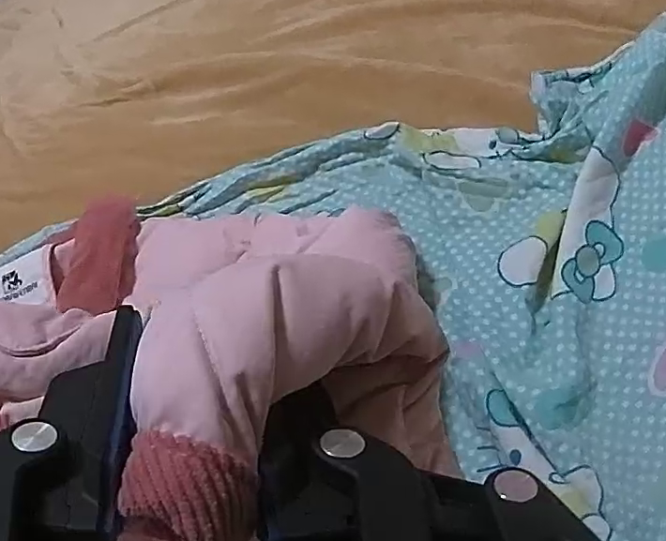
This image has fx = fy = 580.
Calculate the distance from the point at 207,147 to the point at 219,2. [m]
0.281
How far does the camera sit from the point at 475,131 in m?
0.344
distance camera the point at 97,401
[m]
0.082
